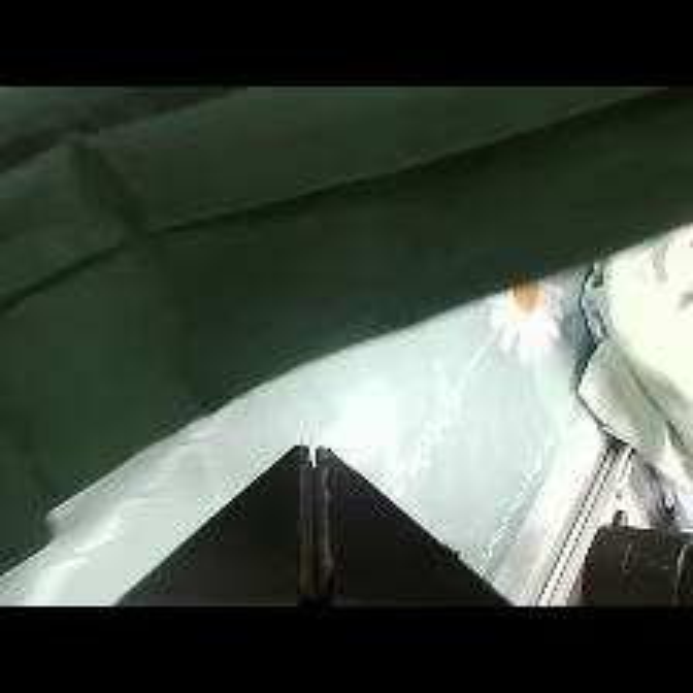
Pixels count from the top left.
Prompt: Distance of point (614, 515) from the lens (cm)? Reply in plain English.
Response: From the viewpoint of this photo, point (614, 515) is 65.5 centimeters away.

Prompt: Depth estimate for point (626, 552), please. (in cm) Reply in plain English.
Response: Measured from the camera, point (626, 552) is 56.8 centimeters away.

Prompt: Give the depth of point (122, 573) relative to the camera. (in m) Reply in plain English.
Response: Along the camera's viewing axis, point (122, 573) is 0.327 meters out.

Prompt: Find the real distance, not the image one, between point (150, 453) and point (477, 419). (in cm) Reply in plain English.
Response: In the real scene, point (150, 453) and point (477, 419) are separated by 26.9 centimeters, point to point.

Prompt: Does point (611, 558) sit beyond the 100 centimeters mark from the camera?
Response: no

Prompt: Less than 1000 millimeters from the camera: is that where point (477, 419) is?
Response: yes

